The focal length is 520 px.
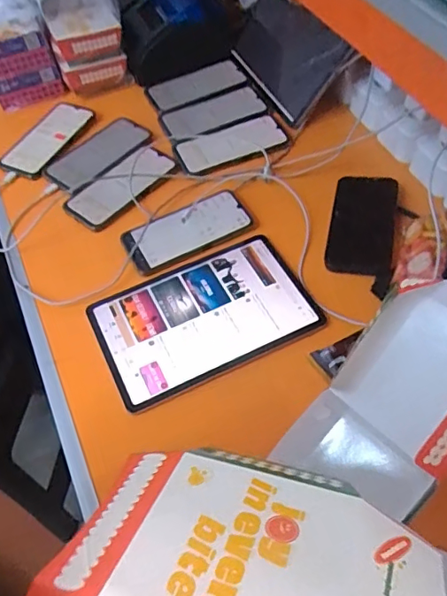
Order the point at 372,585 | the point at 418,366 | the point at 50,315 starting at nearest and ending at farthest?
1. the point at 372,585
2. the point at 418,366
3. the point at 50,315

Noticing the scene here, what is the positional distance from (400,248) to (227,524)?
0.464 metres

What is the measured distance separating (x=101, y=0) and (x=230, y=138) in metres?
0.353

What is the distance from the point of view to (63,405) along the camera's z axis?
614 millimetres

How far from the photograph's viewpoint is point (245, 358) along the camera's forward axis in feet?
1.946

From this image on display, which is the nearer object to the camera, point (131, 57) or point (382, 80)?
point (382, 80)

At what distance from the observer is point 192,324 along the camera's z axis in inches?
24.65

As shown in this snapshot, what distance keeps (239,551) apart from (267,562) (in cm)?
1.5

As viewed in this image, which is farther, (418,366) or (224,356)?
(224,356)

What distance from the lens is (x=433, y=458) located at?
36.1 centimetres

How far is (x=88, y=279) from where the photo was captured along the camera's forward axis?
69.4 centimetres

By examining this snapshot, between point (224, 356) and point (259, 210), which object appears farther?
point (259, 210)

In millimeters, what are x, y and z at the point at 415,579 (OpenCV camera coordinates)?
(94, 139, 247)

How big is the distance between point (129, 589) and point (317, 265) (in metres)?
0.504

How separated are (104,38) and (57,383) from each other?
57.4cm

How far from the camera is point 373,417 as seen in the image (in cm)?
42.5

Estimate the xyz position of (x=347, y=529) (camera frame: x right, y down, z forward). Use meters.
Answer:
(0.065, 0.121, 0.264)

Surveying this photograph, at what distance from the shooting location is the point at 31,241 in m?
0.754

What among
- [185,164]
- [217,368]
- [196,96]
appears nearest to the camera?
[217,368]

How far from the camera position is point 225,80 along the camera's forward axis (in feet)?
2.968

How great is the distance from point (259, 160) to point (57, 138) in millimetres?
323

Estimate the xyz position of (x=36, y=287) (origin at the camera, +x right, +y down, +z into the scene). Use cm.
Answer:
(-25.4, -1.2, 70.8)

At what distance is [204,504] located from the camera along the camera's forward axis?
274 millimetres
